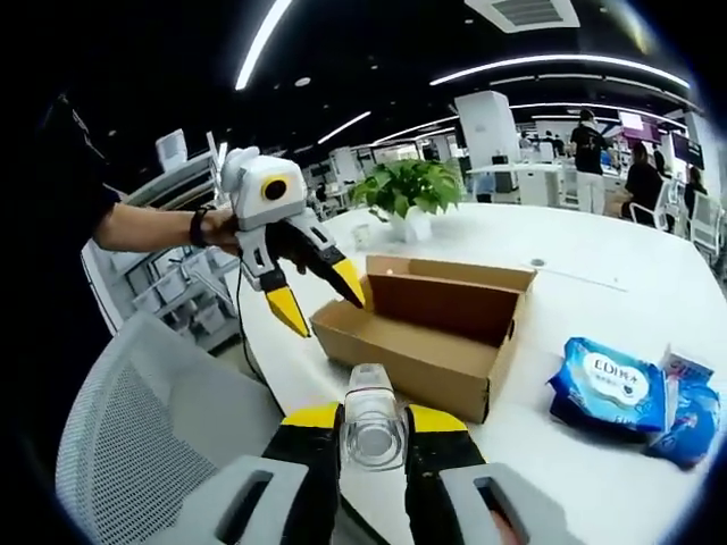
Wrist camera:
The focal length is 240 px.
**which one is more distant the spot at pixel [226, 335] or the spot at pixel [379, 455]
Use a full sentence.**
Of the spot at pixel [226, 335] and the spot at pixel [379, 455], the one farther from the camera is the spot at pixel [226, 335].

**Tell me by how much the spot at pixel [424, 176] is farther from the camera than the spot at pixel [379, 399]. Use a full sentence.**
The distance from the camera to the spot at pixel [424, 176] exceeds that to the spot at pixel [379, 399] by 56.1 cm.

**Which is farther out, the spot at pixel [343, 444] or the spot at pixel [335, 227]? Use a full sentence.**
Comparing the spot at pixel [343, 444] with the spot at pixel [335, 227], the object at greater depth is the spot at pixel [335, 227].

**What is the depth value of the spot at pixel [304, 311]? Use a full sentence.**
In this image, the depth of the spot at pixel [304, 311] is roughly 59.5 cm.

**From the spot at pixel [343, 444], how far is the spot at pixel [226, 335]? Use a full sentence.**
The distance of the spot at pixel [343, 444] from the spot at pixel [226, 335] is about 254.0 cm.

